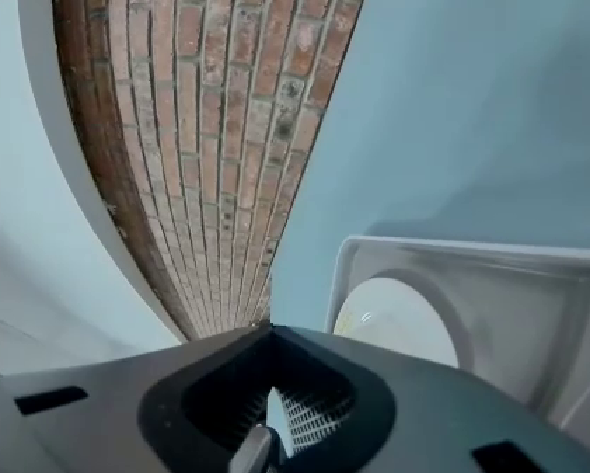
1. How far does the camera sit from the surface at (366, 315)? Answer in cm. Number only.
18.2
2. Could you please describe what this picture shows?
A close view past a dark gripper shows a pale blue surface with a light grey tray holding a round white dish, next to an area of reddish brick and a curved white surface.
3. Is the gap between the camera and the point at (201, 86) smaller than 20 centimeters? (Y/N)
N
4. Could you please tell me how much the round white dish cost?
Sorry, the photo can't show its price.
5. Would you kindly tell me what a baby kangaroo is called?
A baby kangaroo is called a joey.
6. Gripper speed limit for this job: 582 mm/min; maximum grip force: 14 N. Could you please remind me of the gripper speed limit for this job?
The gripper speed limit is 582 mm/min.
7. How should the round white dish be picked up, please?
Gently by the rim, keeping it level.
